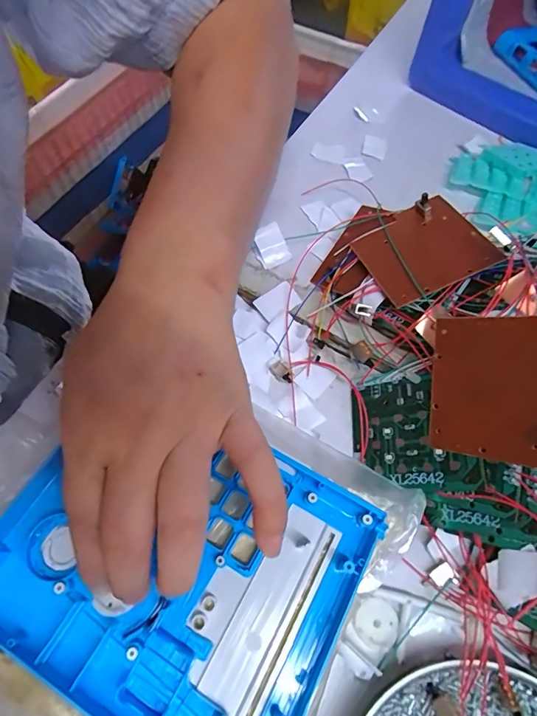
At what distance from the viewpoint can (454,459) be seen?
0.750ft

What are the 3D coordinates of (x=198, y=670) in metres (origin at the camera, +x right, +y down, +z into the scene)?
(-0.032, 0.141, 0.189)

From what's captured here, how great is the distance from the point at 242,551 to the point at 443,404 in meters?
0.134

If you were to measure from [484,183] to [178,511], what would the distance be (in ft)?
1.139

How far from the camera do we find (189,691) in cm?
18.4

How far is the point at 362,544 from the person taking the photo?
0.695ft

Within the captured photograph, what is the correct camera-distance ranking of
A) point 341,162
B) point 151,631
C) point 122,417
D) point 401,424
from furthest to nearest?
point 341,162, point 401,424, point 151,631, point 122,417

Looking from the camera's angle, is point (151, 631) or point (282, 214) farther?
point (282, 214)

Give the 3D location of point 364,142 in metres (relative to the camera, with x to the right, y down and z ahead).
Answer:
(0.088, -0.197, 0.383)

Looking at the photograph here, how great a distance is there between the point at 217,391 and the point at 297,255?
0.537ft

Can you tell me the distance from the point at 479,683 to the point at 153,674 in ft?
0.514

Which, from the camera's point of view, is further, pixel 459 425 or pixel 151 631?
pixel 459 425

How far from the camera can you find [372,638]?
21.5 centimetres

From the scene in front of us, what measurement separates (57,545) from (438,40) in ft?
1.664

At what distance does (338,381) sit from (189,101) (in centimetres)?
19.4

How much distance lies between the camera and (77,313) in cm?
37.1

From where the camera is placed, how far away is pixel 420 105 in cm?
42.9

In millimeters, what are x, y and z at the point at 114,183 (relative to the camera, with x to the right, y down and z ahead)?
(-374, -424, 1018)

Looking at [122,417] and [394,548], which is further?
[394,548]

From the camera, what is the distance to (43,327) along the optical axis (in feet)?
1.057

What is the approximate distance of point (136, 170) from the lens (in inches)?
42.23

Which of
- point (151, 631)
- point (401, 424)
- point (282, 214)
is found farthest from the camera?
point (282, 214)

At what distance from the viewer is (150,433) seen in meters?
0.166
